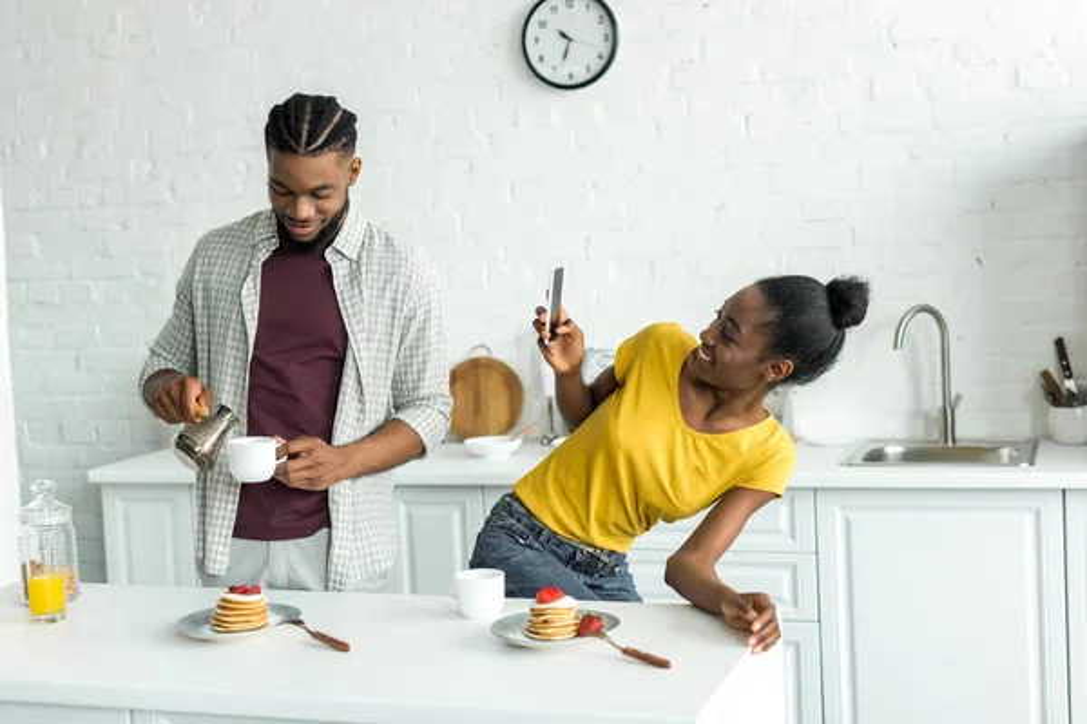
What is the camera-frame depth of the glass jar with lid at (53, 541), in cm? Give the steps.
Edge pixels: (42, 480), (54, 621)
Physical size across the view ≈ 24.4 cm
Size in pixels = √((54 - 42)² + (621 - 480)²) = 142 px
Focal length ≈ 1490 px
Distance from the camera = focal length · physical size / size in pixels = 1490 · 24.4 / 142 = 256.0 cm
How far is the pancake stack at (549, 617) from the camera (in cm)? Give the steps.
Edge pixels: (552, 586), (552, 641)
Physical size across the view ≈ 8.5 cm
Size in pixels = 641 - 586 = 55 px
Distance from the camera = focal length · physical size / size in pixels = 1490 · 8.5 / 55 = 230.3 cm
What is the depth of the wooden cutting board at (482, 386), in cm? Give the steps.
Edge pixels: (481, 344), (481, 436)
Physical size across the view ≈ 28.3 cm
Size in pixels = 436 - 344 = 92 px
Distance from the camera = focal length · physical size / size in pixels = 1490 · 28.3 / 92 = 458.3 cm
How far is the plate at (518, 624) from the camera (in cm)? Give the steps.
Edge pixels: (490, 629), (620, 624)
Physical size across the view ≈ 20.2 cm
Size in pixels = √((620 - 490)² + (629 - 624)²) = 130 px
Distance from the camera = focal length · physical size / size in pixels = 1490 · 20.2 / 130 = 231.5 cm
